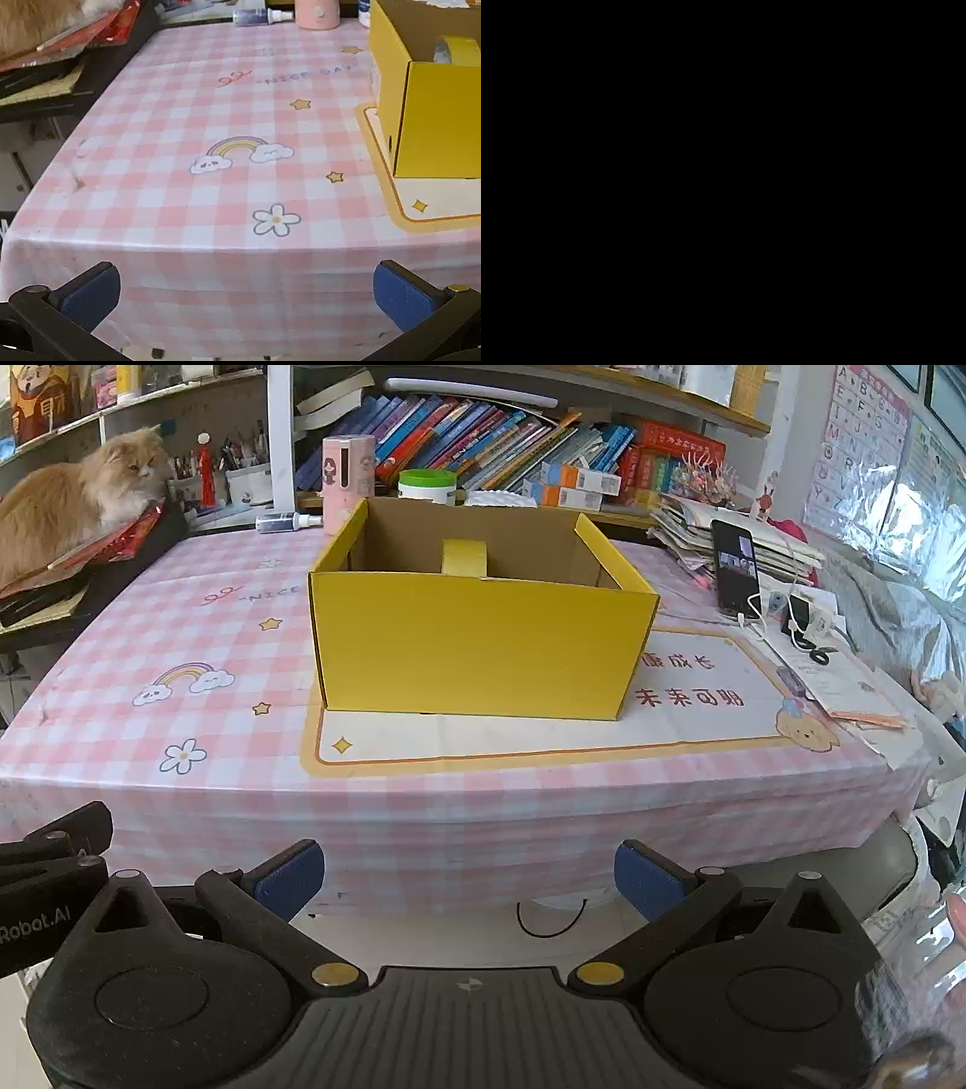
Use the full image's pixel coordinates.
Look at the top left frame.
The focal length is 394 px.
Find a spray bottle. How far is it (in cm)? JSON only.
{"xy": [261, 16], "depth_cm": 72.6}
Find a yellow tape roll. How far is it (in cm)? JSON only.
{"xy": [458, 50], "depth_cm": 39.9}
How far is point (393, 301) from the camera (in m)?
0.117
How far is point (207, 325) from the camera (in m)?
0.369
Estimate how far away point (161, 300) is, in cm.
35.3
